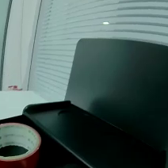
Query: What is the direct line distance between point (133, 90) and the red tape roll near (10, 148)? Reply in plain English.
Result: Just about 269 millimetres.
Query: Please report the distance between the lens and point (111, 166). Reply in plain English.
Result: About 128 millimetres.
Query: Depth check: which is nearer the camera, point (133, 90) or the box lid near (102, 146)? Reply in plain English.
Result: The box lid near (102, 146), by the look of it.
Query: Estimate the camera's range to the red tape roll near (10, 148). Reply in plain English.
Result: I'd estimate 162 millimetres.
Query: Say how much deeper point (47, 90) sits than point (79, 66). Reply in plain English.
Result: I'd say 175 millimetres.
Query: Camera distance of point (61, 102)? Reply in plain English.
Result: Approximately 283 millimetres.
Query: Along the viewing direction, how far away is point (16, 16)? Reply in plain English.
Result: About 1247 millimetres from the camera.
